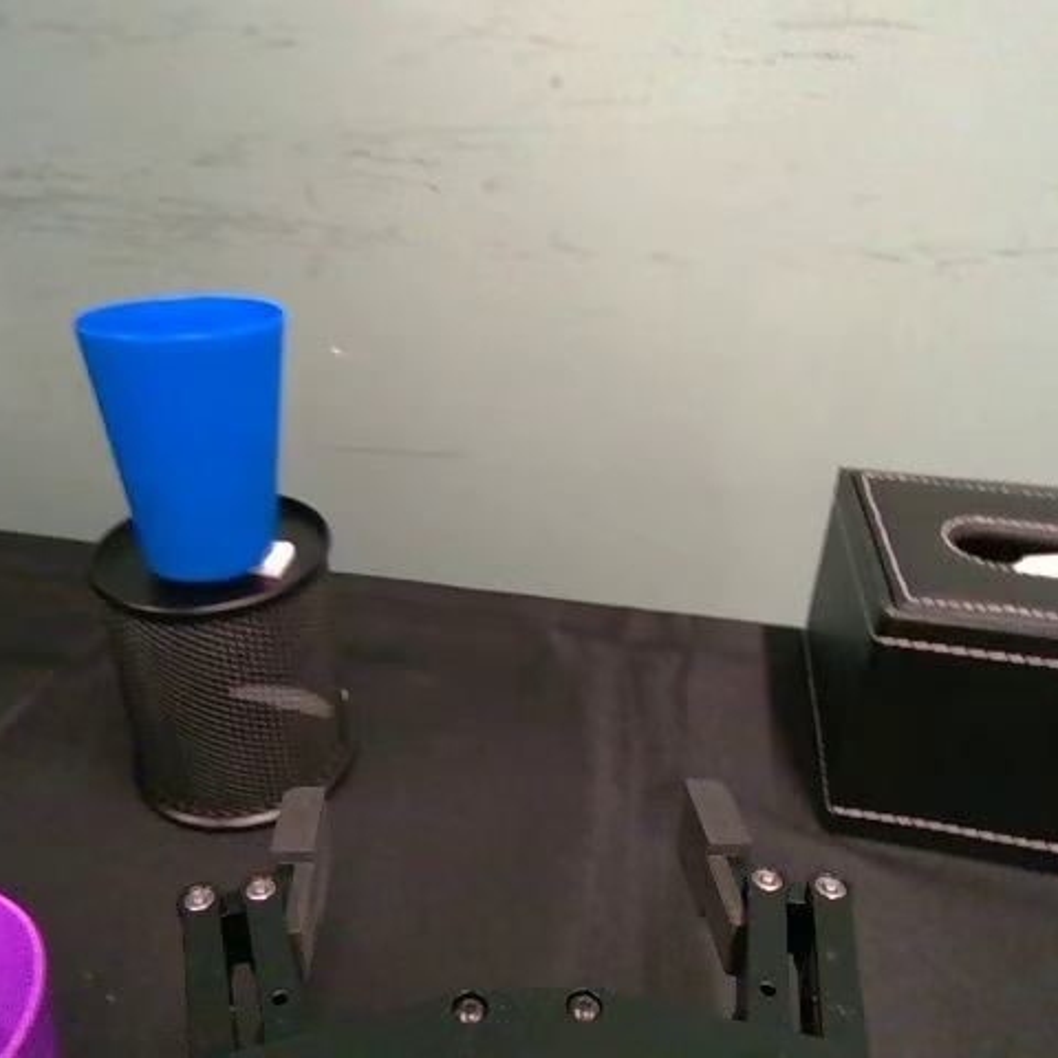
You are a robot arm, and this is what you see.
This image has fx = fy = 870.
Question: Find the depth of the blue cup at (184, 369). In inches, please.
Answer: The depth is 9.3 inches.

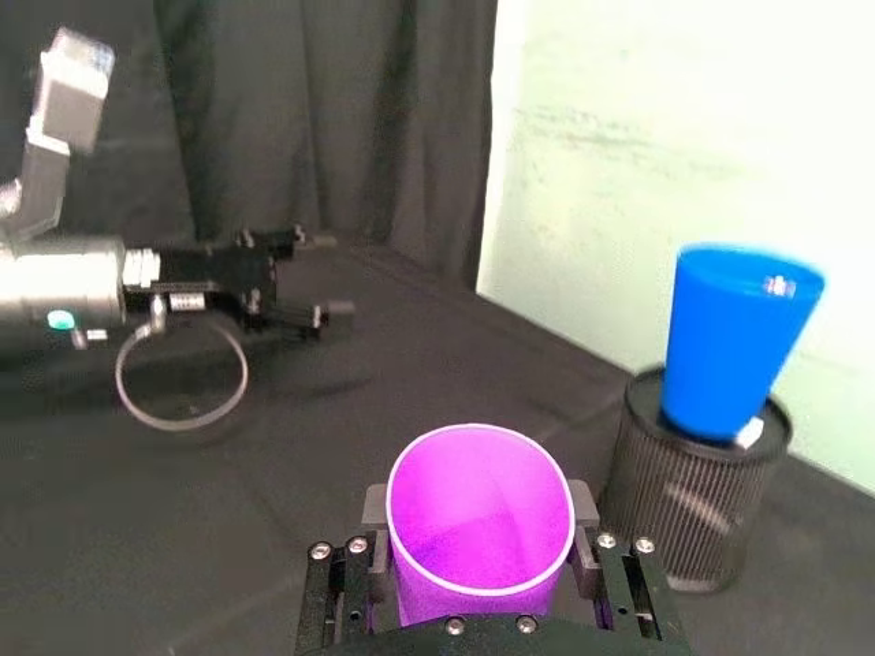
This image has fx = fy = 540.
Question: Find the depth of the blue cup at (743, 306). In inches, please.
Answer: The depth is 8.8 inches.

